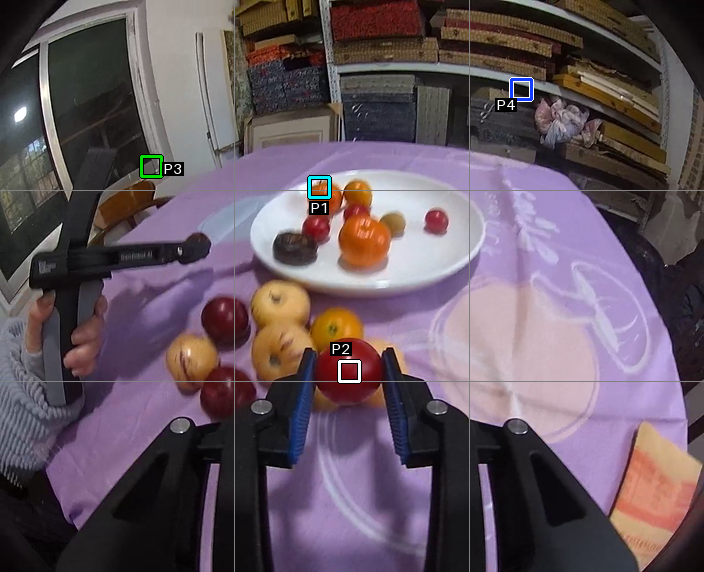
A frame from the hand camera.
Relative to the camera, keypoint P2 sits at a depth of 10.5 cm.
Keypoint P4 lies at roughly 84.7 cm from the camera.
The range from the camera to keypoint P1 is 32.0 cm.
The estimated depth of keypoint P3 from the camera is 106.5 cm.
